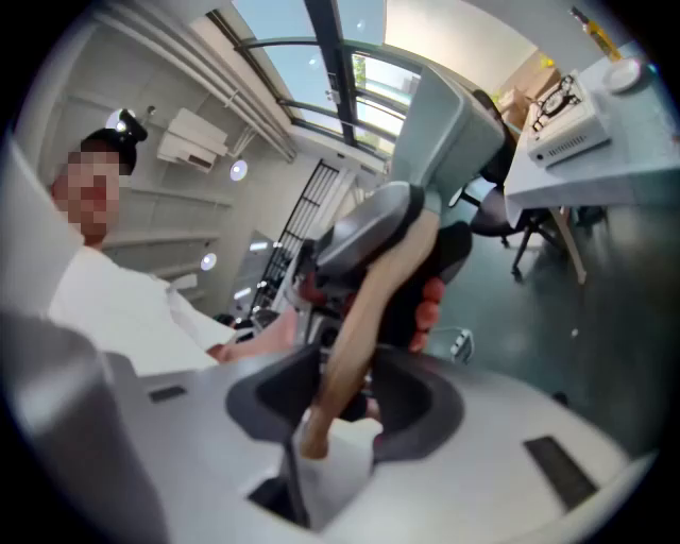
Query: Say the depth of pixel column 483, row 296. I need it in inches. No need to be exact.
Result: It's 41 inches away.
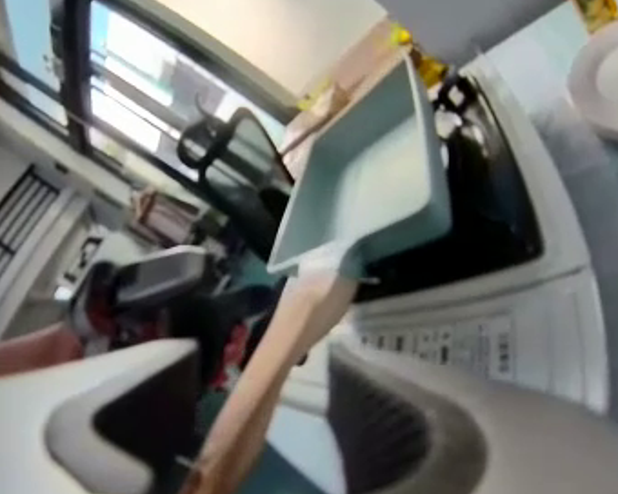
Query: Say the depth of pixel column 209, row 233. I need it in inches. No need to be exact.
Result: It's 131 inches away.
